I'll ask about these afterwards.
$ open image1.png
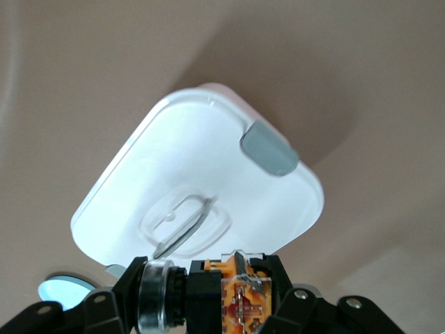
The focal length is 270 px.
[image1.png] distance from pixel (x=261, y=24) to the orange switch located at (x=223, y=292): 34.4 centimetres
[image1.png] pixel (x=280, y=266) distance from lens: 13.8 centimetres
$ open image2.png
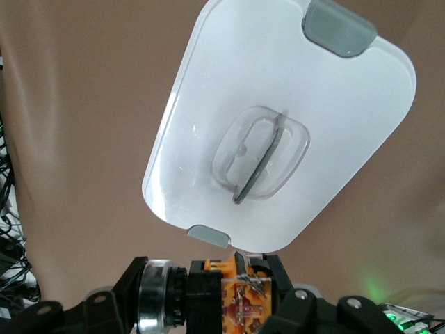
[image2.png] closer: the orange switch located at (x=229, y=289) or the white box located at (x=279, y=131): the orange switch
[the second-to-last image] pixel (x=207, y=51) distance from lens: 38.1 centimetres
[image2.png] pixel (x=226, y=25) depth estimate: 24.1 centimetres
